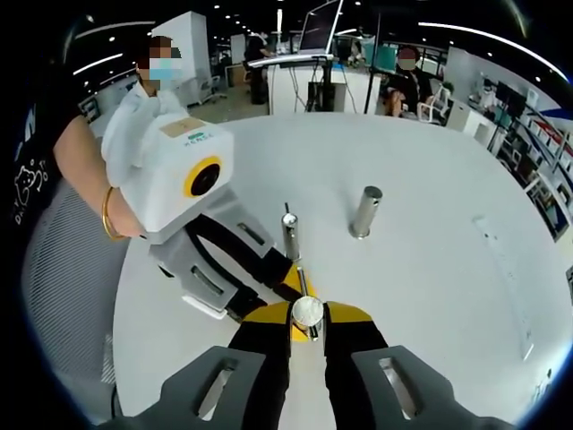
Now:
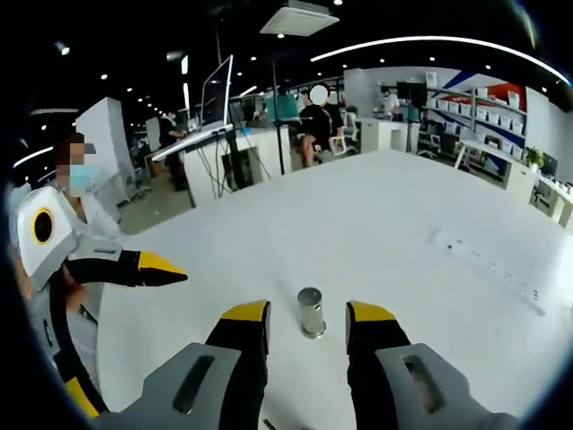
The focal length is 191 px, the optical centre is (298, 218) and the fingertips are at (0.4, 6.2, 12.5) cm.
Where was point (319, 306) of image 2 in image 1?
[377, 203]
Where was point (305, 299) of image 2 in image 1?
[370, 192]
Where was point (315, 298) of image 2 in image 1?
[377, 194]
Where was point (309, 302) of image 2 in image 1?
[372, 194]
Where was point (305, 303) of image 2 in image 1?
[369, 194]
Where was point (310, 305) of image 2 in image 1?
[371, 198]
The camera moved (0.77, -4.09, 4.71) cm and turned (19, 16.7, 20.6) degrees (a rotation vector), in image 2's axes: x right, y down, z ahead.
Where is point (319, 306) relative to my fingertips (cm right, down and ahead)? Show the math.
Match in image 1: (377, 203)
Lens distortion: too large to triangulate
Estimated depth ≈ 13.8 cm
Right of the camera ≈ 1.7 cm
Down from the camera ≈ 6.9 cm
From the fingertips = (right, down, depth) - fingertips = (1.7, 6.9, 13.8) - (0.4, 6.2, 12.5) = (1.3, 0.7, 1.3) cm
Would the fingertips close on that exact spot? maybe
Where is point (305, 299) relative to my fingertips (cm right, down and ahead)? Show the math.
Match in image 1: (370, 192)
Lens distortion: too large to triangulate
Estimated depth ≈ 13.8 cm
Right of the camera ≈ 0.6 cm
Down from the camera ≈ 6.3 cm
From the fingertips = (right, down, depth) - fingertips = (0.6, 6.3, 13.8) - (0.4, 6.2, 12.5) = (0.2, 0.1, 1.3) cm
Would the fingertips close on that exact spot? maybe
